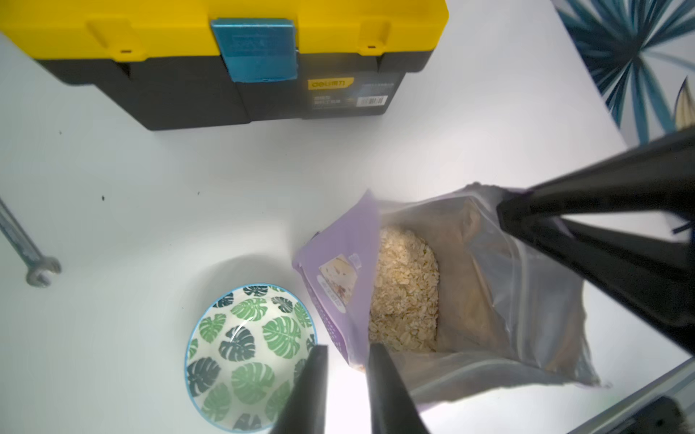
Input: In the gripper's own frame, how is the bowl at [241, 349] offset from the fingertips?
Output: left: 11.8 centimeters, down: 16.0 centimeters, forward: 11.7 centimeters
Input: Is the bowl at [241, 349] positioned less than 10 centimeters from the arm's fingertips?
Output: no
